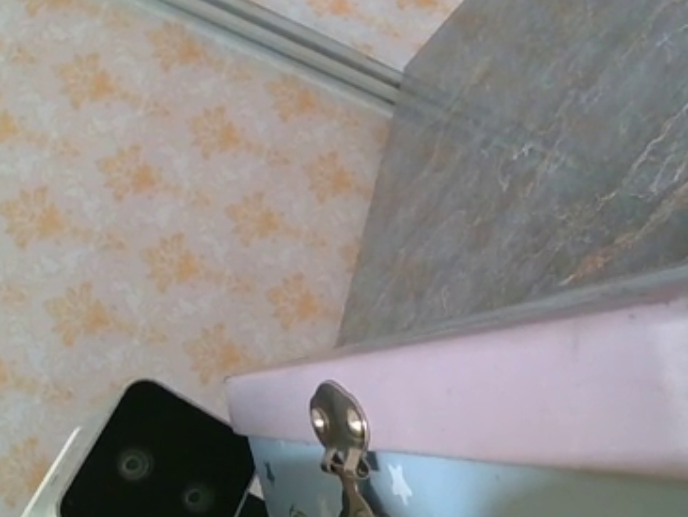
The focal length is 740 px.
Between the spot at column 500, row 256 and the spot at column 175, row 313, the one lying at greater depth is the spot at column 175, row 313.
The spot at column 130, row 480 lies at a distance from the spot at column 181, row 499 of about 1.4 centimetres.
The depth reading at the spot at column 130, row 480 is 18.3 centimetres.
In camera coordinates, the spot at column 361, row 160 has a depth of 81.2 centimetres.
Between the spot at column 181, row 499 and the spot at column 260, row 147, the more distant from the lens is the spot at column 260, row 147.
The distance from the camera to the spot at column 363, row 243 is 70.0 centimetres.
